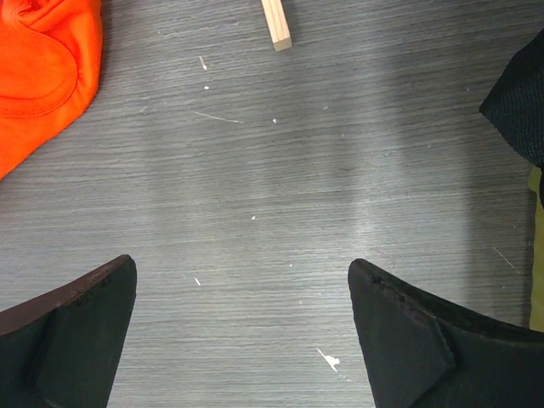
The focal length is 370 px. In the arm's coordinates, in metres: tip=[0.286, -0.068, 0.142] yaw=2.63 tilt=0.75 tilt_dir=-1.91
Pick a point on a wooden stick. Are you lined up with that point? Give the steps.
Wooden stick: at (283, 29)
Going straight down, the gripper lands at: (270, 206)
Error right in the image ~ 0.009 m
Error up in the image ~ 0.119 m
Image right, in the arm's axes = (cos(yaw), sin(yaw)) = (cos(2.63), sin(2.63)) = (-0.872, 0.490)
Image up, in the arm's axes = (-sin(yaw), cos(yaw)) = (-0.490, -0.872)
Move = error right * image right + error up * image up = 0.009 * (-0.872, 0.490) + 0.119 * (-0.490, -0.872) = (-0.066, -0.099) m
Goal = tip + move = (0.286, -0.068) + (-0.066, -0.099) = (0.220, -0.167) m
Length of the move = sqrt((-0.066)**2 + (-0.099)**2) = 0.119 m
Lined up (within 0.02 m)? 0.119 >= 0.02, so no
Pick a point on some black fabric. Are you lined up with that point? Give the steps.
Black fabric: at (543, 106)
Going straight down, the gripper lands at: (270, 206)
Error right in the image ~ 0.093 m
Error up in the image ~ 0.052 m
Image right, in the arm's axes = (cos(yaw), sin(yaw)) = (cos(2.63), sin(2.63)) = (-0.872, 0.490)
Image up, in the arm's axes = (-sin(yaw), cos(yaw)) = (-0.490, -0.872)
Move = error right * image right + error up * image up = 0.093 * (-0.872, 0.490) + 0.052 * (-0.490, -0.872) = (-0.107, 0.000) m
Goal = tip + move = (0.286, -0.068) + (-0.107, 0.000) = (0.179, -0.068) m
Length of the move = sqrt((-0.107)**2 + 0.000**2) = 0.107 m
Lined up (within 0.02 m)? 0.107 >= 0.02, so no
